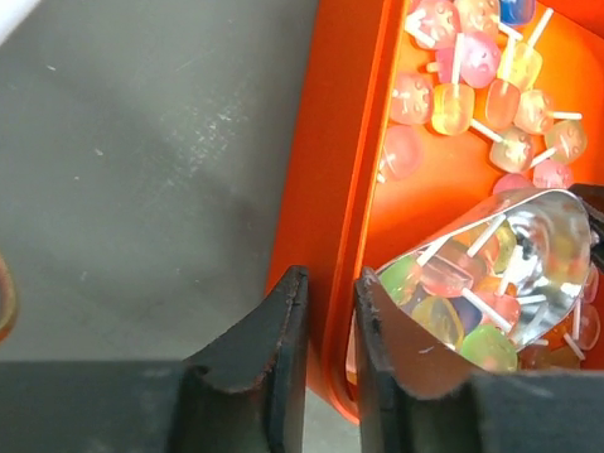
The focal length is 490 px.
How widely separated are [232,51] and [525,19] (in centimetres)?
13.8

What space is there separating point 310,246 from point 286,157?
0.158 ft

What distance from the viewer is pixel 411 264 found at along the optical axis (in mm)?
169

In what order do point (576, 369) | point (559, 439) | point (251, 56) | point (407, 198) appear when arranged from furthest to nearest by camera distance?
point (576, 369) > point (407, 198) > point (251, 56) > point (559, 439)

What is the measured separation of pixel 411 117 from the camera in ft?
0.655

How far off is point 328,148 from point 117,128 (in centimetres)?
6.8

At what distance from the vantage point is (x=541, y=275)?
0.190 metres

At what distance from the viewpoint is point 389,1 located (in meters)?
0.134

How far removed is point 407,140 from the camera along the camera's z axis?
20.0 cm

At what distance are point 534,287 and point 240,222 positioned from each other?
0.116m

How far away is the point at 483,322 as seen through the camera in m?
0.177

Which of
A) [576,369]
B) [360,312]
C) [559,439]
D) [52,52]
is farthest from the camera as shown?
[576,369]

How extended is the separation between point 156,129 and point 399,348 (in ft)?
0.381

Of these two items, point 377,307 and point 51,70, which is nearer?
point 377,307

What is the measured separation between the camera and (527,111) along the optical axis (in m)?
0.224

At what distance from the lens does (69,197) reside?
0.155 metres

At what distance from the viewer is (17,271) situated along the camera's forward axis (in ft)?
0.495

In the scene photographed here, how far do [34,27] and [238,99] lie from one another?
0.213 ft

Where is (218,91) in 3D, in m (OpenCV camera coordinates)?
(-0.029, -0.047, 0.172)

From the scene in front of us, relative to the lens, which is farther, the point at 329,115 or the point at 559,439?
the point at 329,115

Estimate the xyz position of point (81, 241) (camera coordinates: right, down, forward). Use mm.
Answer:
(-69, 5, 158)

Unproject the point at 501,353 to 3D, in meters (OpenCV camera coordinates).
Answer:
(0.072, 0.046, 0.174)

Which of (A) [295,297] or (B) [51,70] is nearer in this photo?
(A) [295,297]
